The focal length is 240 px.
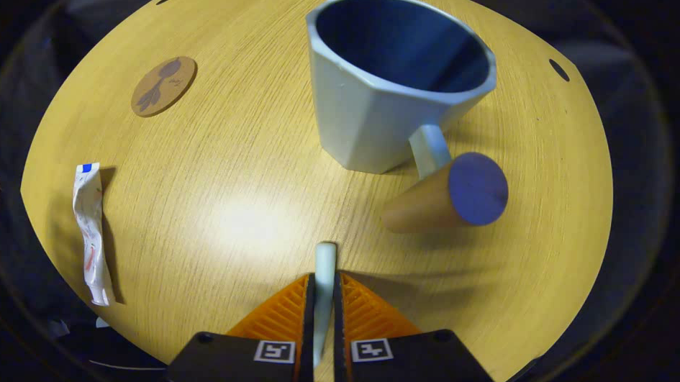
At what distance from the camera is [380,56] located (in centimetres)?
10.9

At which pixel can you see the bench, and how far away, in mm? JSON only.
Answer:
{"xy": [237, 154], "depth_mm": 142}

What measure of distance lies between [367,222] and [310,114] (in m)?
0.090

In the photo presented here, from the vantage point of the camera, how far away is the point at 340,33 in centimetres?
8.3

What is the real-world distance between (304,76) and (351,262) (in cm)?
15.4

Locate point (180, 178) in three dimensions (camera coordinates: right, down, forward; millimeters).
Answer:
(-113, -10, 137)

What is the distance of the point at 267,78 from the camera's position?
15.5 centimetres

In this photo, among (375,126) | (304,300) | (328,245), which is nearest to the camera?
(375,126)

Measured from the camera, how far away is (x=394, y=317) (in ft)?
0.295

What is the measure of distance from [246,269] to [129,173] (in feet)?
0.457

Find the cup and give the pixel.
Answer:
(392,78)

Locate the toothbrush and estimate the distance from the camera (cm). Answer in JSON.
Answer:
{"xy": [324, 276], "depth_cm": 12.4}

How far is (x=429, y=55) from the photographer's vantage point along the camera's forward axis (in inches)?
3.67

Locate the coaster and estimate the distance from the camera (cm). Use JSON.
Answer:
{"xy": [164, 85], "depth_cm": 14.8}

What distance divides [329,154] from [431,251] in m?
0.097

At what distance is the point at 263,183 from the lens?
0.140m

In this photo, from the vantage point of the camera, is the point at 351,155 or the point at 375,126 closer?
the point at 375,126

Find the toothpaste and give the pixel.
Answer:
(90,233)

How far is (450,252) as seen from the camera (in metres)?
0.135

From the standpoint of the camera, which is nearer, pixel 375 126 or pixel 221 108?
pixel 375 126

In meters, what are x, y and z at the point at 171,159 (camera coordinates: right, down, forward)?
(-0.126, -0.026, 0.139)

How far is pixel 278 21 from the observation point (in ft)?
0.560
